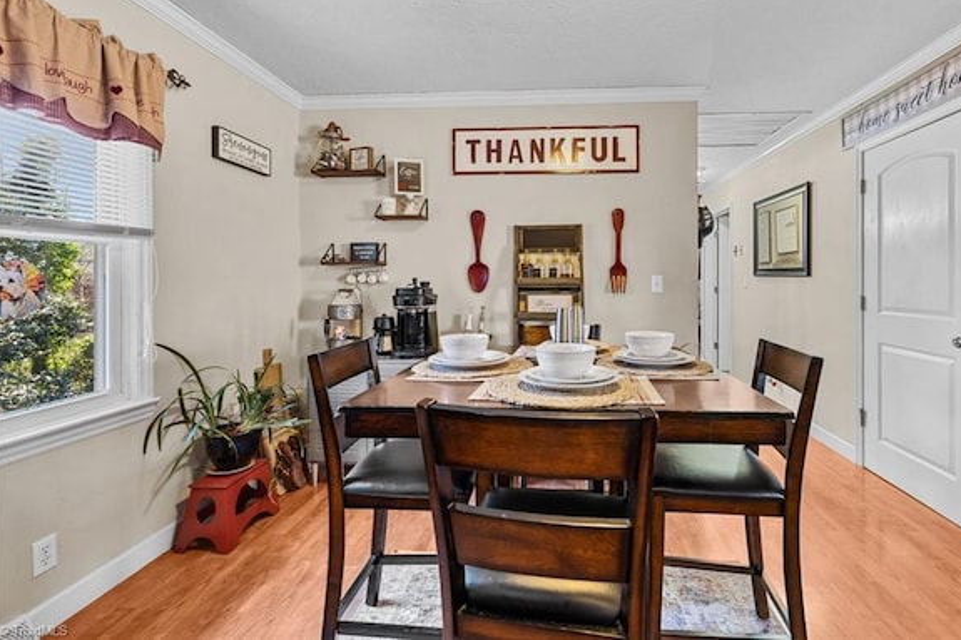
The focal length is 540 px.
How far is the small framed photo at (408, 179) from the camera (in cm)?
334.6
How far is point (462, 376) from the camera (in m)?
1.584
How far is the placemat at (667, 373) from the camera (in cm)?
158.6
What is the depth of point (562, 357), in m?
1.355
